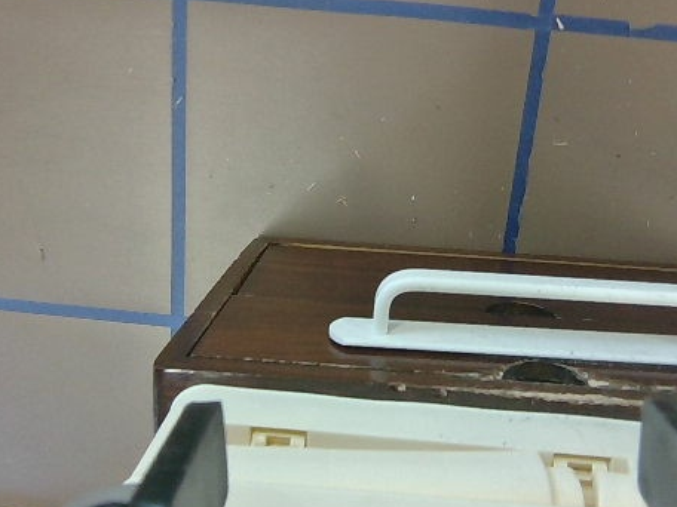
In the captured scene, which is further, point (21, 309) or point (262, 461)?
point (21, 309)

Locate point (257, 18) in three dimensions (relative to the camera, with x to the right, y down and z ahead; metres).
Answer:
(-0.053, -0.154, 0.456)

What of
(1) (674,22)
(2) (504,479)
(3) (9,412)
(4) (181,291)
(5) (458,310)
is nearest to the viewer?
(2) (504,479)

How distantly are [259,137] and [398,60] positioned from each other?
109mm

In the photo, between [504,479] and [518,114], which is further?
[518,114]

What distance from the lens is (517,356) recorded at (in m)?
0.318

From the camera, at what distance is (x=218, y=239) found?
508mm

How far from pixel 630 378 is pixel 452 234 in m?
0.199

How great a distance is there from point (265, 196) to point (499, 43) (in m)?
0.190

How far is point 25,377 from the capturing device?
0.563 m

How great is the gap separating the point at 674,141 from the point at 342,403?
1.002ft

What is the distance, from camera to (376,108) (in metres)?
0.465

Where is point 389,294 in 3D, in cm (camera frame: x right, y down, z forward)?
(2.4, 1.9, 32.2)

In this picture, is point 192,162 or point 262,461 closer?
point 262,461

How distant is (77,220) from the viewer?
516mm

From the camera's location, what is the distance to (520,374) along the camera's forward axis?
1.005 ft

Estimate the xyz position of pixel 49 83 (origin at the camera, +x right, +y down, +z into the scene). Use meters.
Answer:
(-0.198, -0.117, 0.488)

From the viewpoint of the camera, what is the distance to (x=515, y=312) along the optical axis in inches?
14.73

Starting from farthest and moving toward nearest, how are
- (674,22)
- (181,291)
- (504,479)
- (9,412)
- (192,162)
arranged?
(9,412) > (181,291) > (192,162) > (674,22) > (504,479)

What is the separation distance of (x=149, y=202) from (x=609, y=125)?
0.323 meters

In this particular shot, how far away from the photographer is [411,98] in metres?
0.460

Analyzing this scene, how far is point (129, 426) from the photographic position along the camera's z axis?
0.566 meters

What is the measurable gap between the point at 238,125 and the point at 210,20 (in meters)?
0.071
